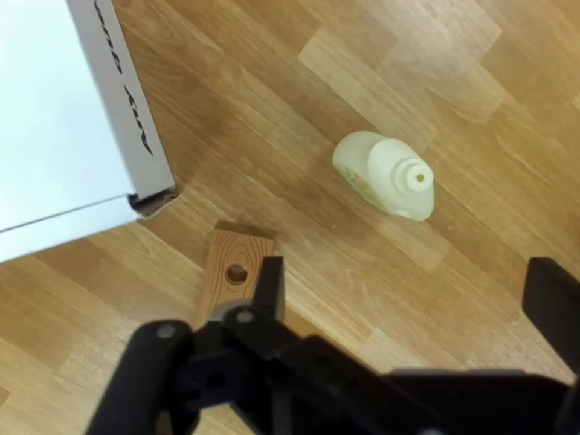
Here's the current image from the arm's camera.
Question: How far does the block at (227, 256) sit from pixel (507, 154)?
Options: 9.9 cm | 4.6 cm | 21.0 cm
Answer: 21.0 cm

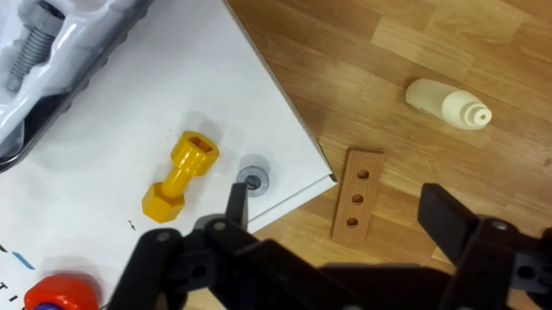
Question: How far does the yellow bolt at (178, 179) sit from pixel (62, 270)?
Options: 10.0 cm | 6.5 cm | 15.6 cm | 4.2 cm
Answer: 15.6 cm

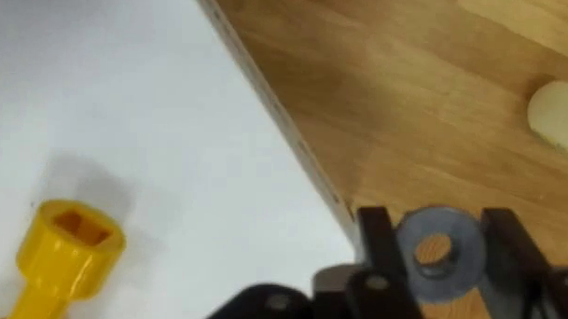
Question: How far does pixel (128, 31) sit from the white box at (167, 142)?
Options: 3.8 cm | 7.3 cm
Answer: 3.8 cm

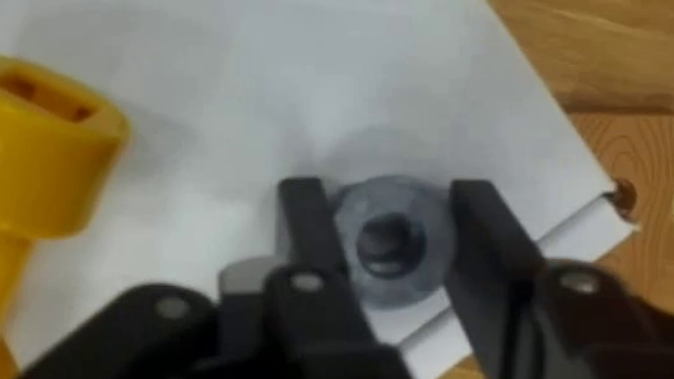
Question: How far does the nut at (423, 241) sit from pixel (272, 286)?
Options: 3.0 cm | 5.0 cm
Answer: 5.0 cm

